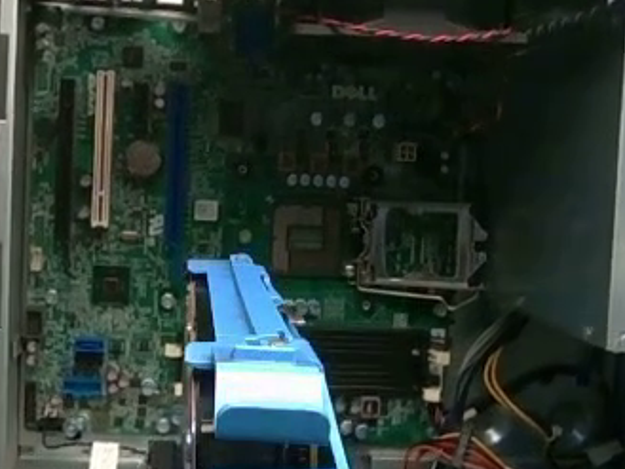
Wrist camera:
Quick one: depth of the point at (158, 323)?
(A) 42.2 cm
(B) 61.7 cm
A
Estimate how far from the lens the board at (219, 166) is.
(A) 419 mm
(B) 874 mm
A
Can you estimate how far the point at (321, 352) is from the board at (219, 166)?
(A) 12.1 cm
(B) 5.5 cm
A
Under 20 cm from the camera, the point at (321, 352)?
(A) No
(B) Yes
A
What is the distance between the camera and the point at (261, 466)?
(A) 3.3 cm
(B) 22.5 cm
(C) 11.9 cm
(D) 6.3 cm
C
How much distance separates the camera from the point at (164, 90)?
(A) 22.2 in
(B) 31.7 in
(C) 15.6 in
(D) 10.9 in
C
